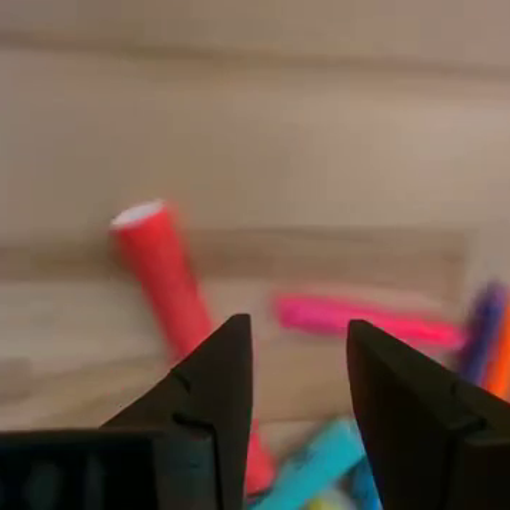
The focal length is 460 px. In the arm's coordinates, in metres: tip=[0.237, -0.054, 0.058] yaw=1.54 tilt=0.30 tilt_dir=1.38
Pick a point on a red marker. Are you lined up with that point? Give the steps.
Red marker: at (165, 282)
Going straight down, the gripper lands at: (243, 250)
Error right in the picture: about -0.028 m
Error up in the picture: about -0.006 m
Picture right, in the arm's axes = (cos(yaw), sin(yaw)) = (cos(1.54), sin(1.54)) = (0.031, 1.000)
Picture up, in the arm's axes = (-sin(yaw), cos(yaw)) = (-1.000, 0.031)
Move = error right * picture right + error up * picture up = -0.028 * (0.031, 1.000) + (-0.006) * (-1.000, 0.031) = (0.005, -0.028) m
New position = tip + move = (0.237, -0.054) + (0.005, -0.028) = (0.242, -0.082) m
Distance to move = sqrt(0.005^2 + (-0.028)^2) = 0.028 m
Lined up (within 0.02 m)? 0.028 >= 0.02, so no
